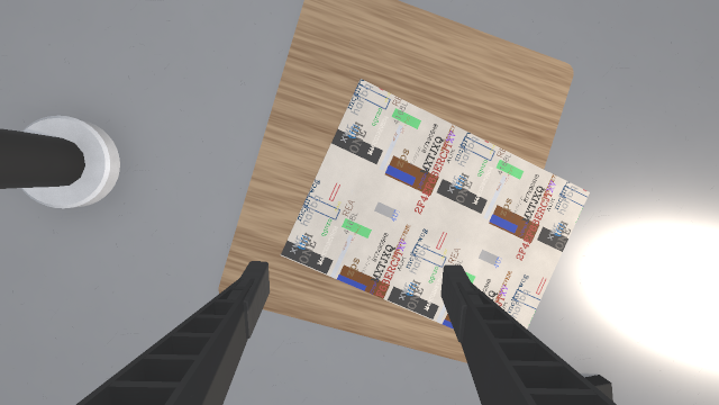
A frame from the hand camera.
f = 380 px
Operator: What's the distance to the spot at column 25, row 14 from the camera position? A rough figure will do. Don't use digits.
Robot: Fifteen inches.
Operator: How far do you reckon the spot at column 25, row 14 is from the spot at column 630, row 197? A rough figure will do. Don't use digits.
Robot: Twenty-seven inches.
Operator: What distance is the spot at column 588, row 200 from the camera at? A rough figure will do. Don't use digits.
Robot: Eighteen inches.
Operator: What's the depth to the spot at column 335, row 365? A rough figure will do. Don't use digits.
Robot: Seventeen inches.
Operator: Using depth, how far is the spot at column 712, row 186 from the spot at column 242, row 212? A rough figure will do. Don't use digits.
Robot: Twenty-two inches.
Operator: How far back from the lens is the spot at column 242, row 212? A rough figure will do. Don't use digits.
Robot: Sixteen inches.
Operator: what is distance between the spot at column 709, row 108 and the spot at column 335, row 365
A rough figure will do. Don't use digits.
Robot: Twenty-one inches.
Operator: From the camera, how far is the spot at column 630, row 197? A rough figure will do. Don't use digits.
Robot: Eighteen inches.
